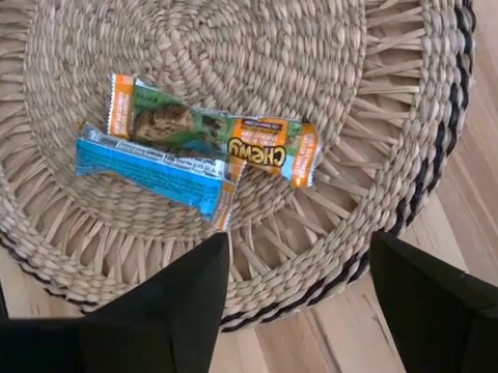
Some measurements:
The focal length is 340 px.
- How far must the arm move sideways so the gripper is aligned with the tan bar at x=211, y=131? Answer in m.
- 0.043 m left
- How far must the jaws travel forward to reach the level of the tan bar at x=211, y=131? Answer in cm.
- 9.7 cm
